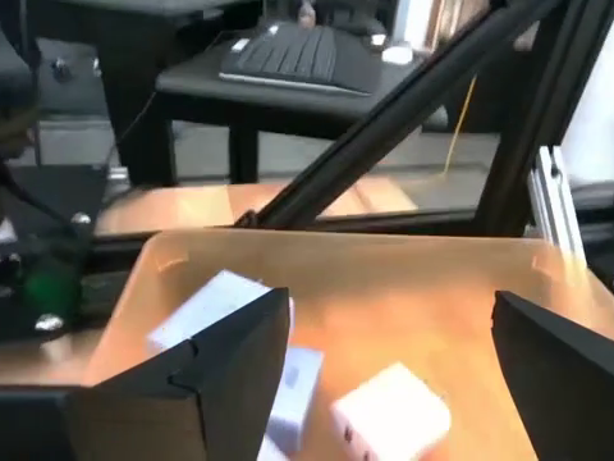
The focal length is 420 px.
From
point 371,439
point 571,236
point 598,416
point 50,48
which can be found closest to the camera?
point 598,416

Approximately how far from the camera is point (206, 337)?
7.7 centimetres

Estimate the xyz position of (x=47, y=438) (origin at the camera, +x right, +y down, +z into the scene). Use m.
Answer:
(-0.023, 0.019, 0.039)

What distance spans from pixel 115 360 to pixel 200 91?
0.404 metres

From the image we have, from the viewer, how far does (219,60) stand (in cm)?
56.5

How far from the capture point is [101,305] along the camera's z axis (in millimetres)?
256

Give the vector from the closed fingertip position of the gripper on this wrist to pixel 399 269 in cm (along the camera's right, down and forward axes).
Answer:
(4.1, 0.6, 16.5)

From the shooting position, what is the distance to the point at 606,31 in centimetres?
24.1

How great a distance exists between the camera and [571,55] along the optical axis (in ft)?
0.798

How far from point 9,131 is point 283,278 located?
160mm

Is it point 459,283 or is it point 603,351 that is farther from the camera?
point 459,283

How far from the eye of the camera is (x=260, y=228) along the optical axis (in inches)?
10.16

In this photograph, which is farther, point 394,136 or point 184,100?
point 184,100

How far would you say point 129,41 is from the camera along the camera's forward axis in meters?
0.508

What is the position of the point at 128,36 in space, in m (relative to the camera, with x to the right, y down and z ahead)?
(-0.206, -0.226, 0.505)

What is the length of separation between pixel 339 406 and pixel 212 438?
144mm

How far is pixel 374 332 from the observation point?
0.895 ft

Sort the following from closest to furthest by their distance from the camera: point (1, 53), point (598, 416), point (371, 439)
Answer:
1. point (598, 416)
2. point (371, 439)
3. point (1, 53)

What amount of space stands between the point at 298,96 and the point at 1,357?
1.237ft

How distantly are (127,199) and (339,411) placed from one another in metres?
0.291

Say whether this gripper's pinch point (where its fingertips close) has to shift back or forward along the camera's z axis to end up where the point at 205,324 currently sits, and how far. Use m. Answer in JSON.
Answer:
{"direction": "forward", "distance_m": 0.088}

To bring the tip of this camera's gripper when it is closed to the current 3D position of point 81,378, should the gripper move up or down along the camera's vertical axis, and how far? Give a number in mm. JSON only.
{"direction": "down", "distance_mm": 59}

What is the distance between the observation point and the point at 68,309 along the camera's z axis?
9.48 inches

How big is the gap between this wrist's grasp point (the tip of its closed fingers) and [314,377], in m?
0.115

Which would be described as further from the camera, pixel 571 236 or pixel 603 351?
pixel 571 236

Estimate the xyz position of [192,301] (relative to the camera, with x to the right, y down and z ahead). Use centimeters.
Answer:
(-5.5, 3.5, 20.8)
